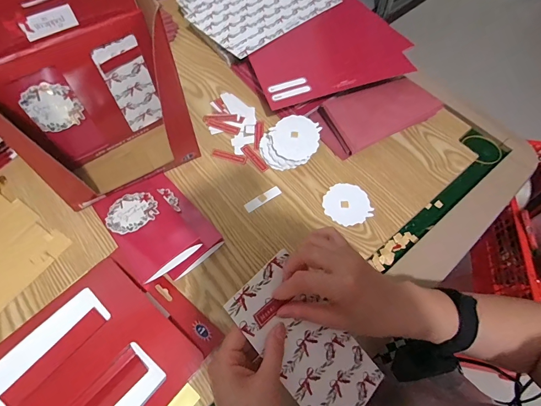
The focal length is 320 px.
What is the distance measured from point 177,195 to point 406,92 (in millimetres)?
402

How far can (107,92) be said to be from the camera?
0.433m

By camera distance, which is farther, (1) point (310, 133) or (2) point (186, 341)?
(1) point (310, 133)

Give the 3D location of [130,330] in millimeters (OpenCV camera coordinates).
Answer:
(-162, 149, 381)

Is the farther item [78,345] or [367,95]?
[367,95]

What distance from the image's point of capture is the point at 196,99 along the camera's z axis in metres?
0.572

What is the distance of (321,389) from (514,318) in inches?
8.32

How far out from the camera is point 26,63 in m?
0.358

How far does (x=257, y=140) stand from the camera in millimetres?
526

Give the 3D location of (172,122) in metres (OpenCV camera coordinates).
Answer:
(-0.126, -0.104, 0.420)

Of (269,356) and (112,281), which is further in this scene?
(112,281)

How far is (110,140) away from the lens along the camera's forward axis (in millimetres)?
491

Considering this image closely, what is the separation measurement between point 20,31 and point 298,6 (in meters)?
0.454

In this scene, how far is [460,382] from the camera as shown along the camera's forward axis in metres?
0.493

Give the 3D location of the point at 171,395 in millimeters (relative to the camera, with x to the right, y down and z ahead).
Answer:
(-107, 209, 354)

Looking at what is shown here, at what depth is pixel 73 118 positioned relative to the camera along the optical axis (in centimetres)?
42.7

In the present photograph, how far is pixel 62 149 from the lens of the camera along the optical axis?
449 millimetres

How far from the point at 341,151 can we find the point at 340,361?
308 mm

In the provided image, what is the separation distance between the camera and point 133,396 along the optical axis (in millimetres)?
353

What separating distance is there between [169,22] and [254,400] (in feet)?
2.170

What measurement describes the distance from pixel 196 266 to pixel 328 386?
215 mm

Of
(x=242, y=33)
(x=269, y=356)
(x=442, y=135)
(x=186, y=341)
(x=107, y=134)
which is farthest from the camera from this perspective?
(x=242, y=33)

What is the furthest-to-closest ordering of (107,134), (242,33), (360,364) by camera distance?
(242,33)
(107,134)
(360,364)
